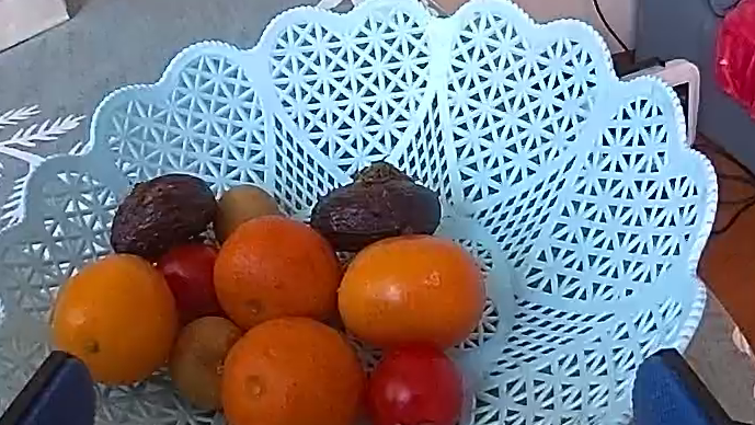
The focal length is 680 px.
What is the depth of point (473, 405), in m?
0.179
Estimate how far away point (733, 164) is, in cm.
135.2
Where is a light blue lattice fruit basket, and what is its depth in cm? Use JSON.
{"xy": [569, 176], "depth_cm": 21.6}
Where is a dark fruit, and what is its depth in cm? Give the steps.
Location: (167, 210)
Edge pixels: (110, 240), (208, 188)
Size in pixels = √((208 - 110)² + (240 - 188)²) = 111 px
Physical size ≈ 3.7 cm
Distance from the camera = focal length · physical size / size in pixels = 680 · 3.7 / 111 = 22.7 cm
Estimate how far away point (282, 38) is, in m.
0.272
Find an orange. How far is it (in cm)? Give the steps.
Location: (295, 379)
Edge pixels: (221, 390), (363, 390)
Size in pixels = 363 - 221 = 142 px
Physical size ≈ 3.7 cm
Distance from the camera = focal length · physical size / size in pixels = 680 · 3.7 / 142 = 17.7 cm
